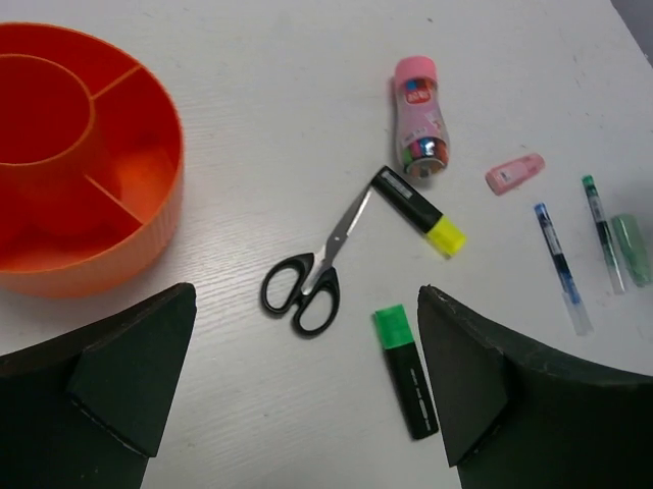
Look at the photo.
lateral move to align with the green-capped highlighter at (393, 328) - right 2.6 in
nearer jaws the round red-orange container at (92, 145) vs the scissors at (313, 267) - the round red-orange container
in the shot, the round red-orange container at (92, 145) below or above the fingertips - above
